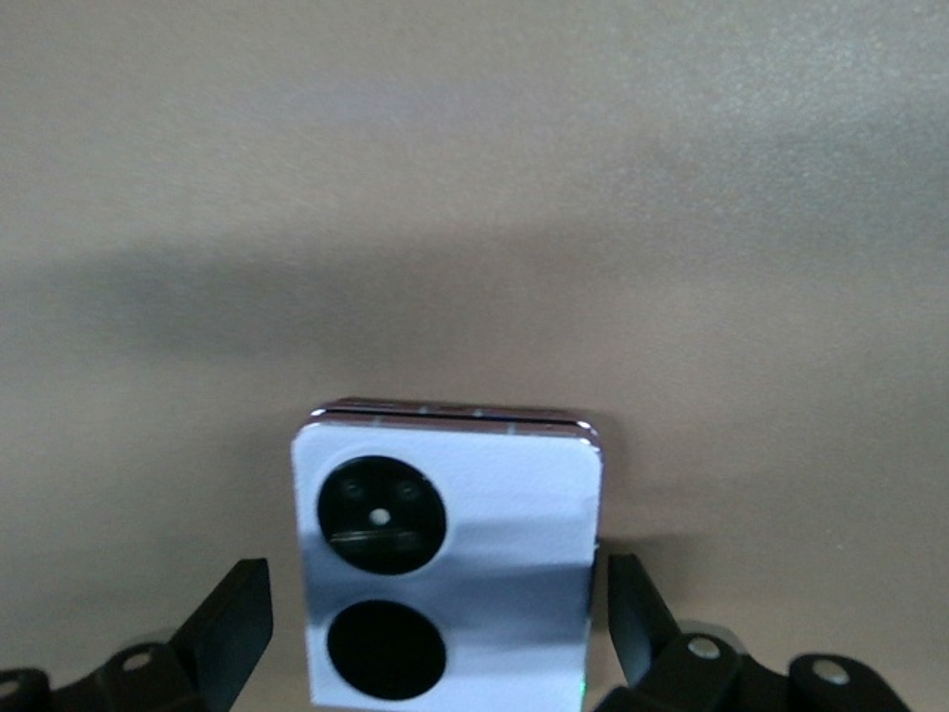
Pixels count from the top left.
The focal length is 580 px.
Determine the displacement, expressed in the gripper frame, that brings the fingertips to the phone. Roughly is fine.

right 0 cm, up 3 cm, back 3 cm

